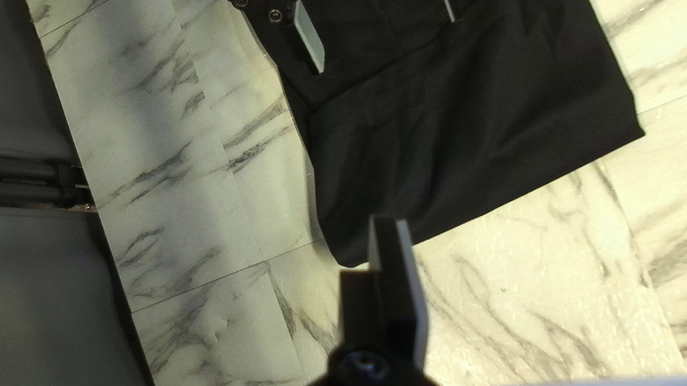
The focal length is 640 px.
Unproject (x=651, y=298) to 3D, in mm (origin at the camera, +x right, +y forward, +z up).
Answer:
(246, 515, -85)

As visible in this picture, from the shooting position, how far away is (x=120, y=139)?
64.9cm

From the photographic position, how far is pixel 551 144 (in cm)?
52.3

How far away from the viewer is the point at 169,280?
626 mm

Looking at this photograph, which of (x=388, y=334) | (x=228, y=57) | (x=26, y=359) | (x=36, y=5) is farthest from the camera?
(x=36, y=5)

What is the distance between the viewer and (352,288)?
0.128 m

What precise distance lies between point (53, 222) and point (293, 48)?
354 mm

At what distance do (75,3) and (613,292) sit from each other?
59.0 centimetres

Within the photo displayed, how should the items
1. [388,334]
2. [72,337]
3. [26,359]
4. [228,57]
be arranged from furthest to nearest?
[228,57] → [72,337] → [26,359] → [388,334]

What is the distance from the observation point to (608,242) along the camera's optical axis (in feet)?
1.724

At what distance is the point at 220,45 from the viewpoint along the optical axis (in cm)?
62.6

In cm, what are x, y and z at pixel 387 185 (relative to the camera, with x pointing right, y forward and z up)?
(3.7, 54.1, 0.6)

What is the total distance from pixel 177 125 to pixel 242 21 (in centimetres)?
11.9

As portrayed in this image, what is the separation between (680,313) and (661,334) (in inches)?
0.86

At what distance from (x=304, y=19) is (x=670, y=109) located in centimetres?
31.0

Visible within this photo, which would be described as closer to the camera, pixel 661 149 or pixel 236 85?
pixel 661 149

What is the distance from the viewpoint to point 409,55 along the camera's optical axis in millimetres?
568

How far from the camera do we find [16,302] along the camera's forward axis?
1.739 feet

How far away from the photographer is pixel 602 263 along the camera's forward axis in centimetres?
52.6

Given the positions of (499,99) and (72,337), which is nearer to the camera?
(499,99)

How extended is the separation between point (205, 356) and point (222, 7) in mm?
341

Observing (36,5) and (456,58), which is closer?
(456,58)

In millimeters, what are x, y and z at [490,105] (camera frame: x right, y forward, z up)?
(119, 532, 70)
